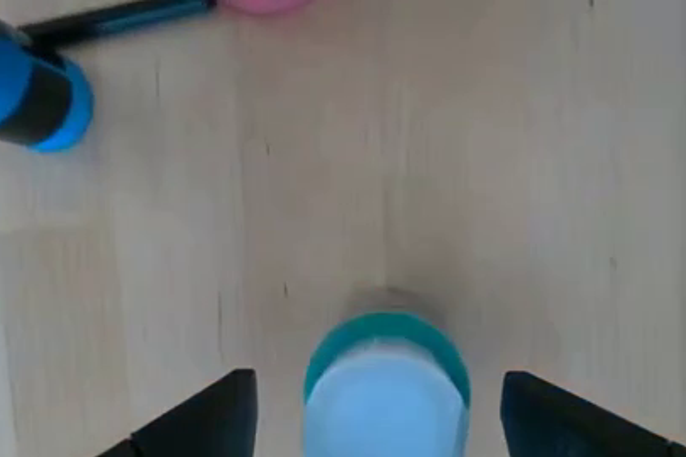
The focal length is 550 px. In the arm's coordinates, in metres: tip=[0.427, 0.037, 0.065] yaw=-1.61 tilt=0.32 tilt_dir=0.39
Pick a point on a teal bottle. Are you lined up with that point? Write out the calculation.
Teal bottle: pixel (385, 415)
Going straight down, the gripper lands at: (387, 393)
Error right in the picture ≈ 0.001 m
Error up in the picture ≈ 0.002 m
Picture right, in the arm's axes = (cos(yaw), sin(yaw)) = (cos(-1.61), sin(-1.61)) = (-0.039, -0.999)
Picture up, in the arm's axes = (-sin(yaw), cos(yaw)) = (0.999, -0.039)
Move = error right × picture right + error up × picture up = 0.001 × (-0.039, -0.999) + 0.002 × (0.999, -0.039) = (0.002, -0.001) m
Goal = tip + move = (0.427, 0.037) + (0.002, -0.001) = (0.429, 0.036) m
Distance to move = √(0.002² + (-0.001)²) = 0.002 m
Lined up (within 0.02 m)? 0.002 < 0.02, so yes
